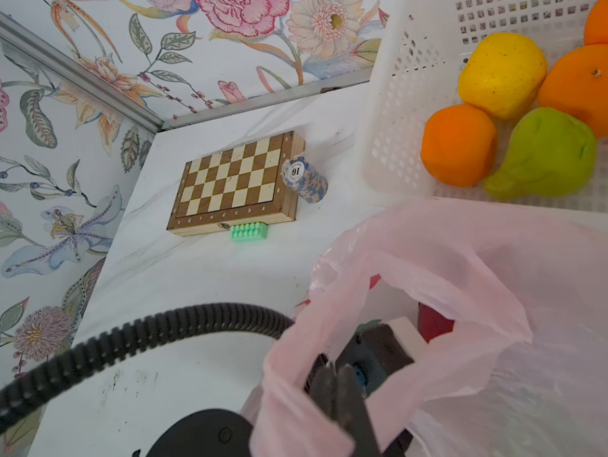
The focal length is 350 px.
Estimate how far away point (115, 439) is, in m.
0.486
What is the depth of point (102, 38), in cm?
61.6
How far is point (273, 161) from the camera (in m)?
0.495
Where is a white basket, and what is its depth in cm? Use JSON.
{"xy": [397, 55], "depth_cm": 36.1}
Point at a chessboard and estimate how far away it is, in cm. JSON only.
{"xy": [234, 180], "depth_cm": 52.5}
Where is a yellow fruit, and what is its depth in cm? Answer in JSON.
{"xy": [501, 73], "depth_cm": 31.3}
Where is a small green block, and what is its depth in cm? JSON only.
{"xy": [249, 232], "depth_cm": 48.7}
